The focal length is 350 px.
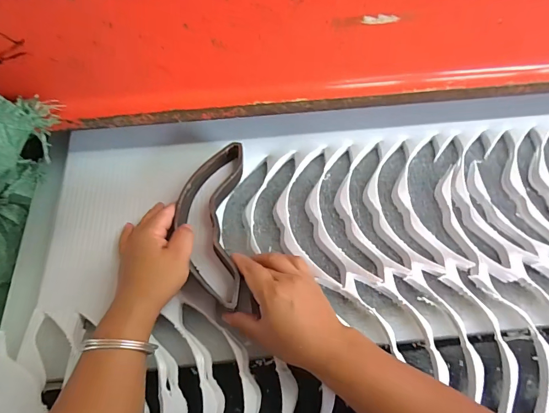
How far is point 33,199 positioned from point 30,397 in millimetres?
246

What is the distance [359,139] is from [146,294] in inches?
13.85

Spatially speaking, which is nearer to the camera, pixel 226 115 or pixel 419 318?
pixel 419 318

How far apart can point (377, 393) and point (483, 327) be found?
7.15 inches

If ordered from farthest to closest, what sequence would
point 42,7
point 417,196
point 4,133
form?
point 417,196, point 4,133, point 42,7

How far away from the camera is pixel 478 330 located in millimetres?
409

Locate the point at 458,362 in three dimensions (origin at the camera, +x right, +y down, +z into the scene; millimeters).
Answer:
(217, 183, 415)

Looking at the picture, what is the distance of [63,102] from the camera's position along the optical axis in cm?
43.8

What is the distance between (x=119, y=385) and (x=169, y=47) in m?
0.343

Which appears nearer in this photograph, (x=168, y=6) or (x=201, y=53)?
(x=168, y=6)

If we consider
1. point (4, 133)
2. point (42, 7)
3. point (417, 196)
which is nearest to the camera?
point (42, 7)

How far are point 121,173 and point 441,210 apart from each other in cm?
44.3

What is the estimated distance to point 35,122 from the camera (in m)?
0.411

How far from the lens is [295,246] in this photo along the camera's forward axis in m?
0.434

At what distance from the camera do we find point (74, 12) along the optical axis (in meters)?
0.352

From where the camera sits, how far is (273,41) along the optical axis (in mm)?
396

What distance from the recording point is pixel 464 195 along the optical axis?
46.9cm

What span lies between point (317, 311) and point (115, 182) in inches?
12.94

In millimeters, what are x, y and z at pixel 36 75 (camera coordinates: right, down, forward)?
(-278, -153, 412)

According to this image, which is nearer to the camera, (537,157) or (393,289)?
(393,289)

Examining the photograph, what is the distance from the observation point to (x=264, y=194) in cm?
48.3

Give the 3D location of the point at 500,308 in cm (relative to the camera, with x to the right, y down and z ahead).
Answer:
(26.7, 12.1, 41.7)

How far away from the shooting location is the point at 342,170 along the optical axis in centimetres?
50.0
